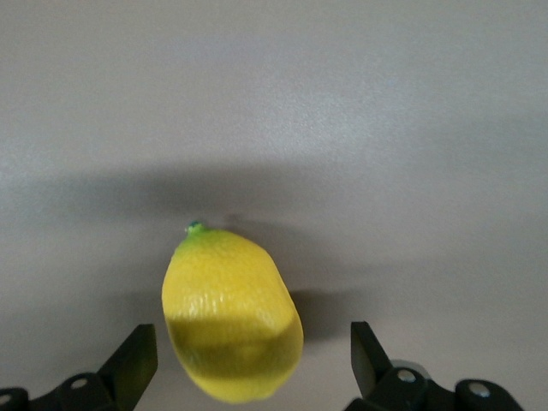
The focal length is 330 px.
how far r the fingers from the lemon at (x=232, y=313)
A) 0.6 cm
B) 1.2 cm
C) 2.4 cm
C
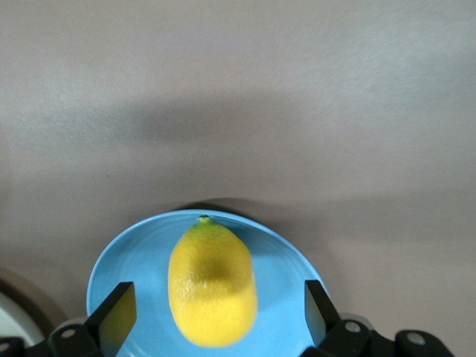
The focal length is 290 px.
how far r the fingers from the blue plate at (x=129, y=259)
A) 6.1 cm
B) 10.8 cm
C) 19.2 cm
B
